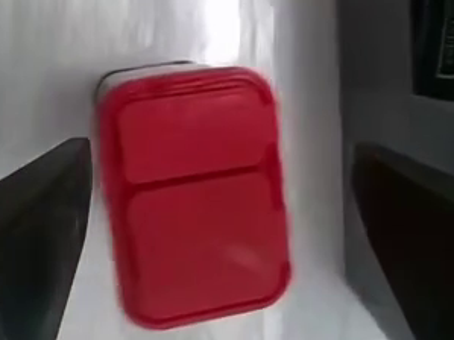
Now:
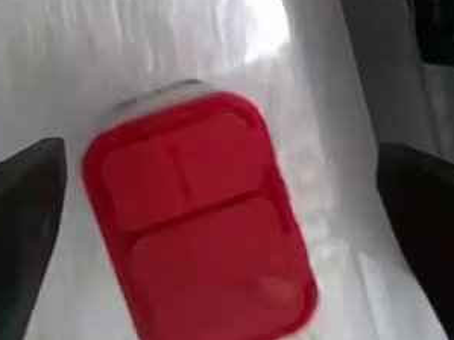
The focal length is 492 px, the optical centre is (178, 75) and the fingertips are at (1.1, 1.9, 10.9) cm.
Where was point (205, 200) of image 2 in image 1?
[208, 166]
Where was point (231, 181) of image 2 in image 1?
[235, 152]
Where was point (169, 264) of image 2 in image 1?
[163, 222]
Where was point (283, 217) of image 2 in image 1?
[274, 195]
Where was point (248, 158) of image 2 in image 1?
[255, 133]
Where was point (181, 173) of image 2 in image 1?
[192, 136]
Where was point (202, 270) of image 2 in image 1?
[192, 233]
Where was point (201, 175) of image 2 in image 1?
[209, 141]
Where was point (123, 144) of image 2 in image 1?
[144, 98]
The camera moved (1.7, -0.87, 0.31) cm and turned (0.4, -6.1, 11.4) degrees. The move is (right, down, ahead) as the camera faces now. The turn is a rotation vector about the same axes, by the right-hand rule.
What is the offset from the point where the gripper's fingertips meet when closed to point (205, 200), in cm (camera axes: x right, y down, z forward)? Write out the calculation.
Same point in image 1: (208, 166)
Lens distortion: small
Without the rotation = (208, 166) rotated by (-0.4, 6.1, -11.4) degrees = (279, 158)
Parallax in x = 279 - 205 = 74 px
Pixels from centre = 279 - 178 = 101 px
Depth = (focal length · move right - pixels from centre · move ahead) / parallax = (492 · 1.7 - 101 · 0.31) / 74 = (836.4 - 31.31) / 74 = 805.09 / 74 = 10.9 cm
Right of the camera = (x - centre x) · depth / focal length = (205 - 178) · 10.9 / 492 = 0.6 cm
Down from the camera = (y - centre y) · depth / focal length = (200 - 75) · 10.9 / 492 = 2.8 cm
Offset = (right, down, depth) - fingertips = (0.6, 2.8, 10.9) - (1.1, 1.9, 10.9) = (-0.5, 0.9, 0.0) cm
Between the fingers? yes
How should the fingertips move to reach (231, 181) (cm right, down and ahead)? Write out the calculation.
Same point in image 1: (235, 152)
Lens distortion: small
Without the rotation = (235, 152) rotated by (-0.4, 6.1, -11.4) degrees = (304, 139)
Parallax in x = 304 - 231 = 73 px
Pixels from centre = 304 - 178 = 126 px
Depth = (focal length · move right - pixels from centre · move ahead) / parallax = (492 · 1.7 - 126 · 0.31) / 73 = (836.4 - 39.06) / 73 = 797.34 / 73 = 10.9 cm
Right of the camera = (x - centre x) · depth / focal length = (231 - 178) · 10.9 / 492 = 1.2 cm
Down from the camera = (y - centre y) · depth / focal length = (181 - 75) · 10.9 / 492 = 2.3 cm
Offset = (right, down, depth) - fingertips = (1.2, 2.3, 10.9) - (1.1, 1.9, 10.9) = (0.1, 0.4, 0.0) cm
Between the fingers? yes
